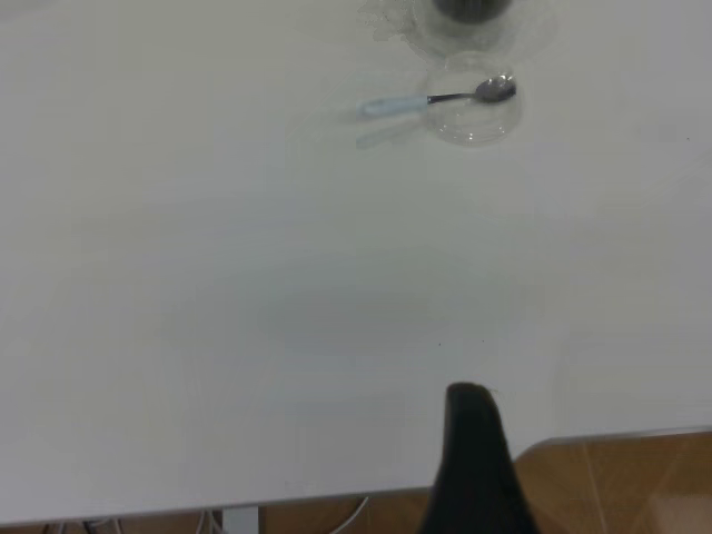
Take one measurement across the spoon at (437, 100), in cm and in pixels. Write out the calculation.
True size ≈ 12.9 cm
Edges: (366, 115), (515, 85)
Size in the image = √((515 - 366)² + (115 - 85)²) = 152 px
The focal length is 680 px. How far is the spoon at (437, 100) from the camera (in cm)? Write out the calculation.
Distance from the camera = focal length × true size / size in the image = 680 × 12.9 / 152 = 57.7 cm
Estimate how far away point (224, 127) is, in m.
0.568
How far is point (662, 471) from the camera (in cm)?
135.1
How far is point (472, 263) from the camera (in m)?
0.513
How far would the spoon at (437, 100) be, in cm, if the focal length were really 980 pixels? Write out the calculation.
Distance from the camera = focal length × true size / size in the image = 980 × 12.9 / 152 = 83.2 cm
